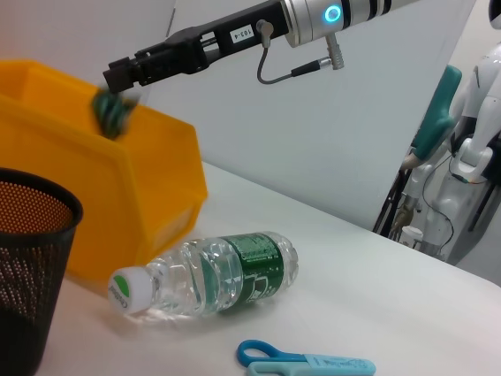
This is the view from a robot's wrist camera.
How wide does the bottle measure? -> The bottle is approximately 6.1 cm in width.
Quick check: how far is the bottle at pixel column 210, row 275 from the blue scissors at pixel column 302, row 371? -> In the real scene, the bottle and the blue scissors are separated by 9.9 cm, point to point.
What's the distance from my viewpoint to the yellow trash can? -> Relative to the camera, the yellow trash can sits at a depth of 52.3 cm.
